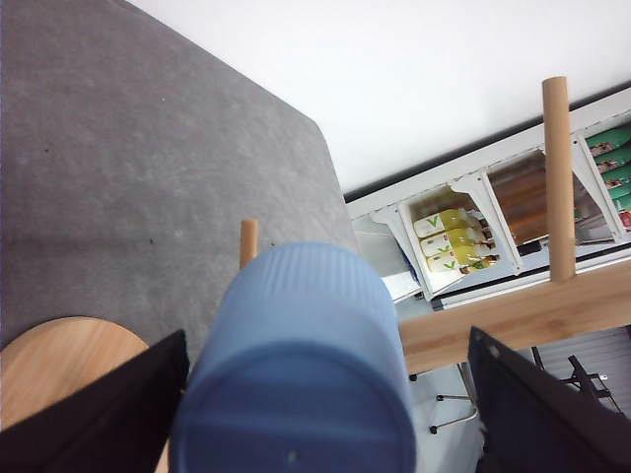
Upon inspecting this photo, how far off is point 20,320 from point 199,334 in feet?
0.56

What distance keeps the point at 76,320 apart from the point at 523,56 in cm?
99.8

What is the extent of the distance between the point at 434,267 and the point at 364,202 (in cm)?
45.7

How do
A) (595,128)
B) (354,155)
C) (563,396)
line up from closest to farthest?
(563,396) → (354,155) → (595,128)

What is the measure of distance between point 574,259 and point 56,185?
35.9 centimetres

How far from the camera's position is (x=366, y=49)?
77.2cm

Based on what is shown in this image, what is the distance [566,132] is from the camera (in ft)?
0.63

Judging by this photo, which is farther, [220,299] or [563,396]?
[220,299]

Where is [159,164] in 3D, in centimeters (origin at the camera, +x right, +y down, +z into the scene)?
(-17.7, -7.5, 47.1)

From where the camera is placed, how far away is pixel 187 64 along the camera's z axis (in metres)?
0.59

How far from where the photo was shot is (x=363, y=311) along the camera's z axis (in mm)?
109

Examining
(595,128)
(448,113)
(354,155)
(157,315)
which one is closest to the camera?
(157,315)

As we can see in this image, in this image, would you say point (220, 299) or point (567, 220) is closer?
point (567, 220)

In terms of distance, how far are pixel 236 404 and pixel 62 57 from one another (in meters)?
0.42

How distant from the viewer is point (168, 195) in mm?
468

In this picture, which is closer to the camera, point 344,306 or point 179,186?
point 344,306

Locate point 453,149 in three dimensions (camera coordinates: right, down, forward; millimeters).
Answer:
(405, -281, 1456)

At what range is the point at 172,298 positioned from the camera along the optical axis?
42.3 centimetres

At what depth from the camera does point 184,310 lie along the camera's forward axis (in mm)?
433

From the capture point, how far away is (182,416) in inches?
3.71

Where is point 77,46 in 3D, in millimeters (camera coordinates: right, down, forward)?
(-236, -178, 423)

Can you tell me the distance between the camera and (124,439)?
91 millimetres

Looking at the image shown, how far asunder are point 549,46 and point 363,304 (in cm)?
106.3
